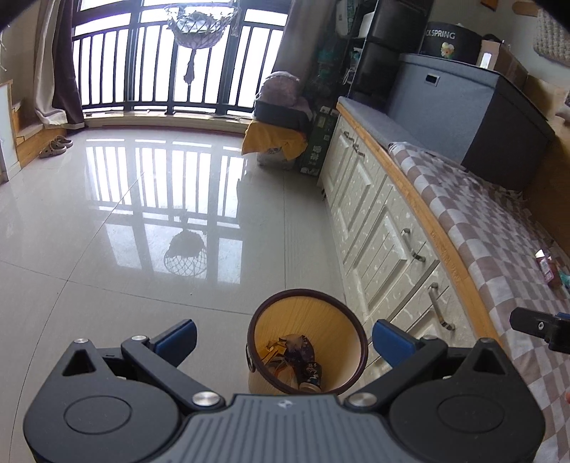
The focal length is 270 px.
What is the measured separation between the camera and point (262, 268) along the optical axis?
97.1 cm

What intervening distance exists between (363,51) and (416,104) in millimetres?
444

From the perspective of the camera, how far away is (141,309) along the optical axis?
732 millimetres

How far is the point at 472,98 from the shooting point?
53.6 centimetres

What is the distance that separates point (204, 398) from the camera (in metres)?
0.06

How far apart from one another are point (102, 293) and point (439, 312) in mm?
936

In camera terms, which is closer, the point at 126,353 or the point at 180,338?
the point at 126,353

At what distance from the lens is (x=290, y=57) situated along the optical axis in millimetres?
1400

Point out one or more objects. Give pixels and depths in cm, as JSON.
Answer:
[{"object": "glossy tiled floor", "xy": [143, 221], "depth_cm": 100.9}, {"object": "round bin", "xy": [307, 342], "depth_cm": 67.6}, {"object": "can", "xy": [311, 378], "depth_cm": 60.8}]

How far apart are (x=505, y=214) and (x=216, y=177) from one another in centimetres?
132.7

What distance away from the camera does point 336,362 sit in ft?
2.00

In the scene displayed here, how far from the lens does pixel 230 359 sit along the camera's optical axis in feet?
2.29

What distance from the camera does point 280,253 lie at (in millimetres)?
1047

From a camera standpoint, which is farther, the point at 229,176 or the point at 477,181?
the point at 229,176

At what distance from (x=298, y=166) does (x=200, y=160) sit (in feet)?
1.98

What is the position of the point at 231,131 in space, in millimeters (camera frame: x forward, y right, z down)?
(1862, -413, -997)

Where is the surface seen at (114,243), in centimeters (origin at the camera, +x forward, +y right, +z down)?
(88.9, -66.7, -6.5)

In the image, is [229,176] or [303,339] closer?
[303,339]
